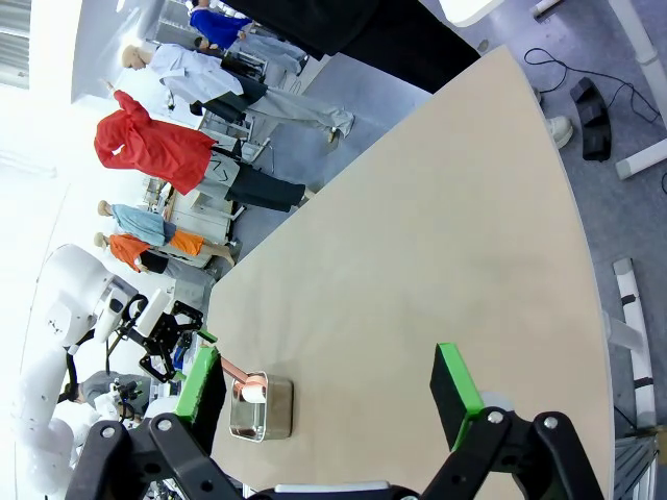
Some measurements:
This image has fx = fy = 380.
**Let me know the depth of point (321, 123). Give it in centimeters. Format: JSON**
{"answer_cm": 257.1}

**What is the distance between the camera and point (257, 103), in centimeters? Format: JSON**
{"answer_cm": 229.9}

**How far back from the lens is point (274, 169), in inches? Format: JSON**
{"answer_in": 151.4}

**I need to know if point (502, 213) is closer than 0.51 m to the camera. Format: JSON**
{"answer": true}

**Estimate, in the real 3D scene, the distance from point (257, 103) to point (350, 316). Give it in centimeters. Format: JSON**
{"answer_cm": 212.3}

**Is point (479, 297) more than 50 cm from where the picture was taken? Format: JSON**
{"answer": false}

